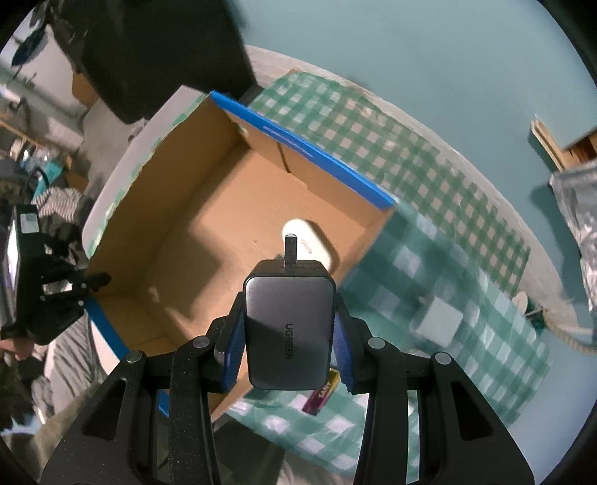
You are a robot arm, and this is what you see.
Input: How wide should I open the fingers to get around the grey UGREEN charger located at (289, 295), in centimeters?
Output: 4.0
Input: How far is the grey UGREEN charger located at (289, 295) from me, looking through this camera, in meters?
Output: 0.099
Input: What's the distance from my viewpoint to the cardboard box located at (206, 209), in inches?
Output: 11.9
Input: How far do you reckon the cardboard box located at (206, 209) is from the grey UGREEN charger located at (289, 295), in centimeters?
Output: 24.4
